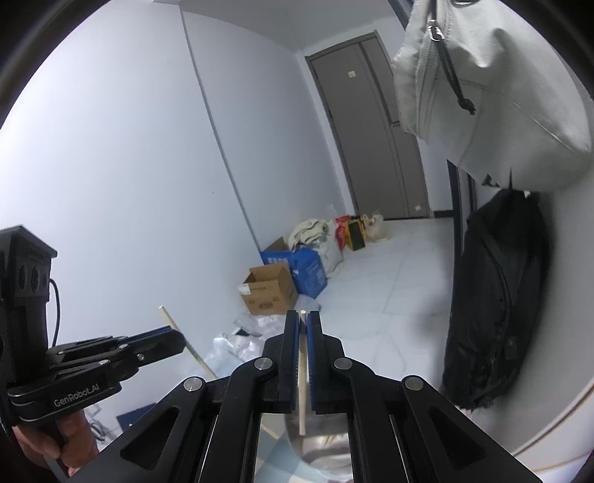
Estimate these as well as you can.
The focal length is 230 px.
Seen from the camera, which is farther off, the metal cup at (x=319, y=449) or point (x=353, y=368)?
the metal cup at (x=319, y=449)
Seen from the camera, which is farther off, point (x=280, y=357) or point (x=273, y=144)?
point (x=273, y=144)
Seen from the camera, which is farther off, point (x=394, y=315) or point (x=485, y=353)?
point (x=394, y=315)
